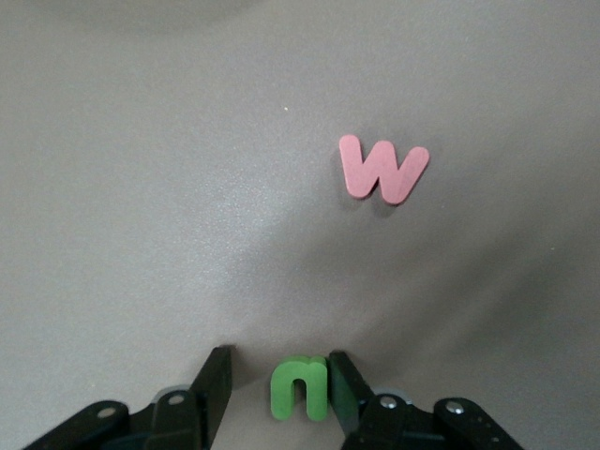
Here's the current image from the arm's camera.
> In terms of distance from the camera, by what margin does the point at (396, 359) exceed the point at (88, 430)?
~2.0 in
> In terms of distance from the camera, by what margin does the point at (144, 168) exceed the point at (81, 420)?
~2.2 in
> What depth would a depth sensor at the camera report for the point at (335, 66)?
~6.0 in
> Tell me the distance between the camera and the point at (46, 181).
~6.4 in
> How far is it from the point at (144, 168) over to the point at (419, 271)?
~5.0 in
